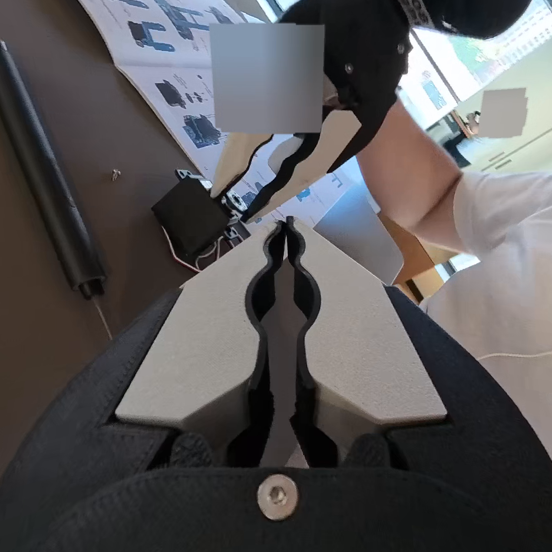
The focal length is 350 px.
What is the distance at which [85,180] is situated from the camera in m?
0.213

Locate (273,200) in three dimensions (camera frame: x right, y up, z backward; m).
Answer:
(0.000, 0.051, -0.222)

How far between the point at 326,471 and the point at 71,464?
42 millimetres

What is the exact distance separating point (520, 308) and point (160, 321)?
0.846ft

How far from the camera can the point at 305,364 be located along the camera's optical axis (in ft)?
0.248

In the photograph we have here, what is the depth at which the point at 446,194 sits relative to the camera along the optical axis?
1.290 ft

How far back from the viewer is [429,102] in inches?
115.89

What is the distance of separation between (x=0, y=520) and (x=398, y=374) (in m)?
0.070

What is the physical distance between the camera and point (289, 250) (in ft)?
0.417

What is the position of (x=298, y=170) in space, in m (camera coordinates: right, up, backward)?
(0.016, 0.070, -0.218)

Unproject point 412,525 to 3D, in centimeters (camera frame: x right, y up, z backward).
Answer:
(1.9, -3.3, -4.9)

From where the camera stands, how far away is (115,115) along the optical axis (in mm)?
251

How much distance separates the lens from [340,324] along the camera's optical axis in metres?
0.085

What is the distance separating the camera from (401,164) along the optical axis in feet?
1.178

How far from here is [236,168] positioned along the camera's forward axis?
0.204 meters

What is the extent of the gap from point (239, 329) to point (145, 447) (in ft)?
0.100

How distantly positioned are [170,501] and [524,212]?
385 mm
